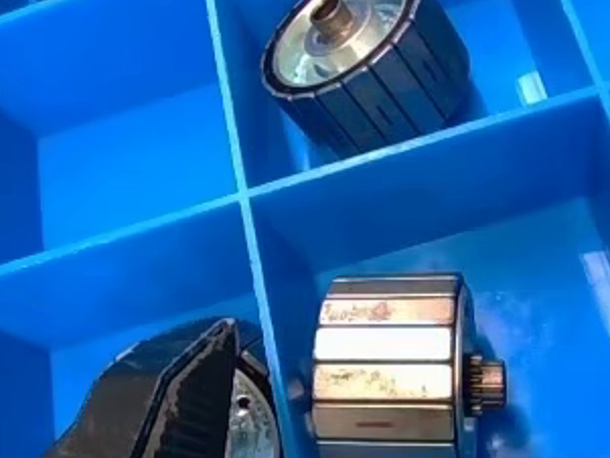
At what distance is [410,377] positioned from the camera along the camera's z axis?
0.351ft

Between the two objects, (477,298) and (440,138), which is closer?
(440,138)

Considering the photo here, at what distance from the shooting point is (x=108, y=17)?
155 millimetres

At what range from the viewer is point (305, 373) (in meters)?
0.121

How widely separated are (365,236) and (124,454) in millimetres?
77

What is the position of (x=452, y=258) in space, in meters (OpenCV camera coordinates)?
(0.027, 0.005, 0.145)

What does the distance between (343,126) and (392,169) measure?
2.0 centimetres

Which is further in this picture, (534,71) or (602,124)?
(534,71)

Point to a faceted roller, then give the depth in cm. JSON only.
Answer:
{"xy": [390, 379], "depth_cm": 10.8}

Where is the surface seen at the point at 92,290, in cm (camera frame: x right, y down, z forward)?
(-3.6, 1.1, 13.9)

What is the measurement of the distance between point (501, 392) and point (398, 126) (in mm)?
50

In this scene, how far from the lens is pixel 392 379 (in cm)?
10.8

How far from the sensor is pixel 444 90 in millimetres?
140

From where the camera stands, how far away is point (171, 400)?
0.260 feet

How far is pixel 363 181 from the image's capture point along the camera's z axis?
0.125 meters

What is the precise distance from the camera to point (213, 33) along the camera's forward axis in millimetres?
138

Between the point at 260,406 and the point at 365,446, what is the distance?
0.76 inches

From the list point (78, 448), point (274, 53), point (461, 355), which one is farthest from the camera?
point (274, 53)
